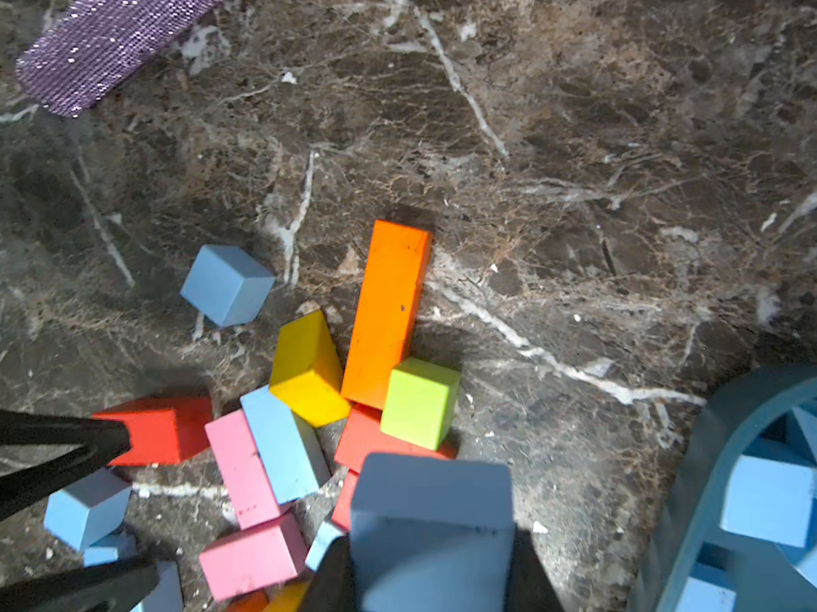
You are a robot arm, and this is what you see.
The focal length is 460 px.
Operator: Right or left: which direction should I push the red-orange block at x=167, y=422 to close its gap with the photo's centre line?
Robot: right
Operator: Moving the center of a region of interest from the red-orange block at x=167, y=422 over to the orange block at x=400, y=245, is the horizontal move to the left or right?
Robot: right
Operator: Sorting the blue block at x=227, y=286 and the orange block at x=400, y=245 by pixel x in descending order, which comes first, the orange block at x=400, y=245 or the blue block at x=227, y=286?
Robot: the orange block
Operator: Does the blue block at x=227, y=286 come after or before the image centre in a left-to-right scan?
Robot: before
